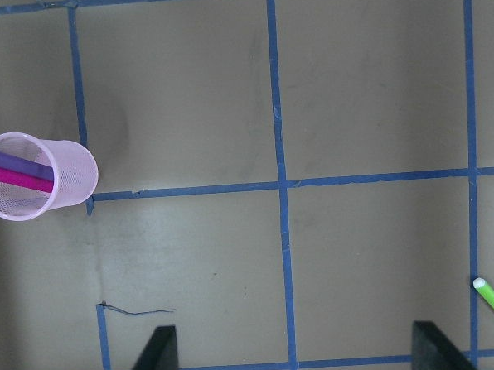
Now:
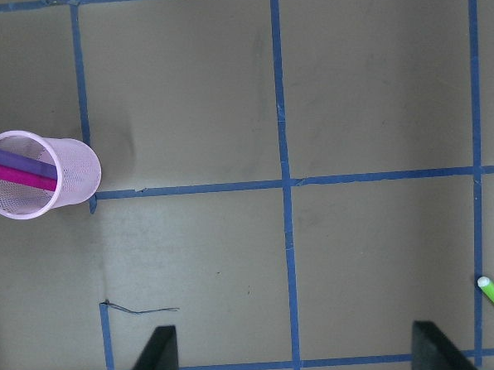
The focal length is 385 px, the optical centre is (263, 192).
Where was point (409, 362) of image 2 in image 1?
[408, 363]
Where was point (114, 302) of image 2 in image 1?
[111, 303]
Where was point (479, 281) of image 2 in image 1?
[475, 282]
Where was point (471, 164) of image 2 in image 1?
[466, 166]
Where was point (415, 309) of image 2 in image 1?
[412, 311]
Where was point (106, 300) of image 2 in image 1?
[103, 302]
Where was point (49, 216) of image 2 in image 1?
[46, 217]
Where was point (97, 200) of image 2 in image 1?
[94, 202]
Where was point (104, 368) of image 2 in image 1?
[101, 369]
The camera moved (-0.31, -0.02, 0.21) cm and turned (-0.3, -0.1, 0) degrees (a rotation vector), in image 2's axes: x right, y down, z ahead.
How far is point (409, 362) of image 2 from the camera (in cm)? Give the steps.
Match in image 1: (408, 363)
Lens distortion: small
Corrected for the turn = (408, 363) rotated by (0.3, 0.1, 0) degrees = (408, 361)
Shift in x = 408 − 409 = -1 px, too small to triangulate
Estimated depth ≈ 50.3 cm
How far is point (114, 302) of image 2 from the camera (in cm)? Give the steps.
Match in image 1: (111, 303)
Lens distortion: small
Corrected for the turn = (111, 303) rotated by (0.3, 0.1, 0) degrees = (112, 301)
Shift in x = 112 − 114 = -2 px, too small to triangulate
Estimated depth ≈ 50.1 cm
